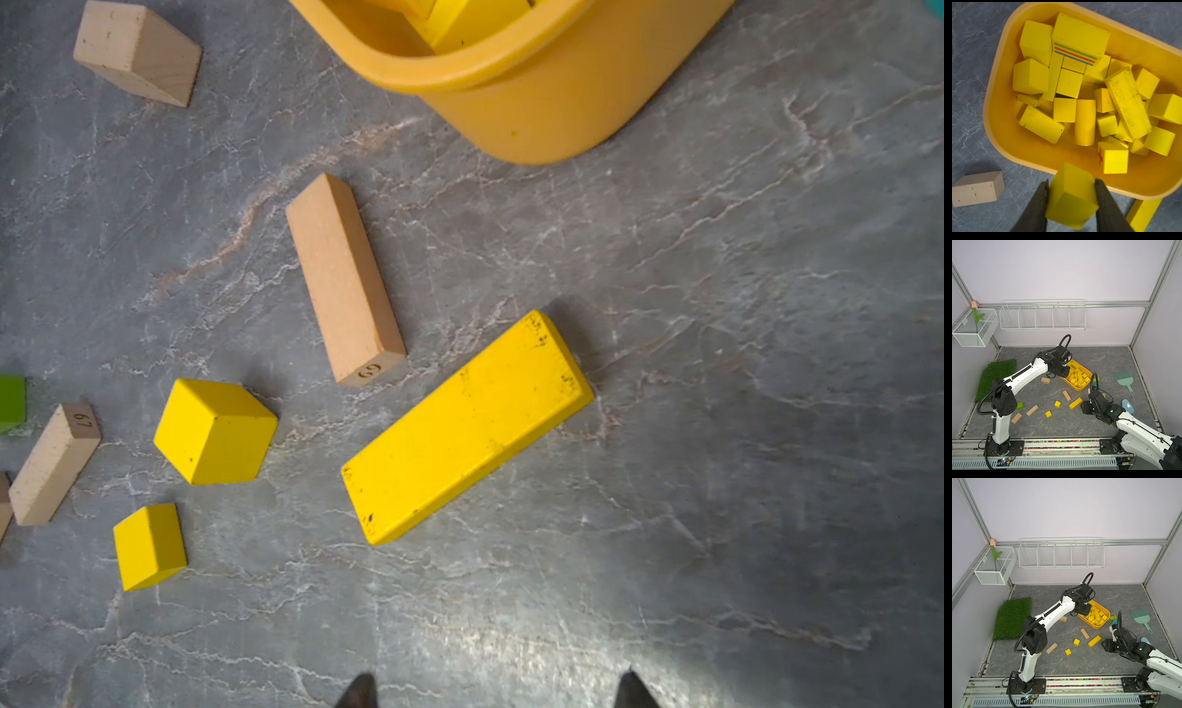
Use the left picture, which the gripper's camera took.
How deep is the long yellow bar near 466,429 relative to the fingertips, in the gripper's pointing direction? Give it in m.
I'd say 0.080 m.

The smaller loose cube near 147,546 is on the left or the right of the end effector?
That's left.

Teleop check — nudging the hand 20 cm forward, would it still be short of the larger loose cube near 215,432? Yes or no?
No.

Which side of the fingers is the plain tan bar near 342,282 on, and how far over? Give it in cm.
That's 5.7 cm left.

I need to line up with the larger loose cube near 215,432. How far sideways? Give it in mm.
About 109 mm left.

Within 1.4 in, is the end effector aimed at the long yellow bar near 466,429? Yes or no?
Yes.

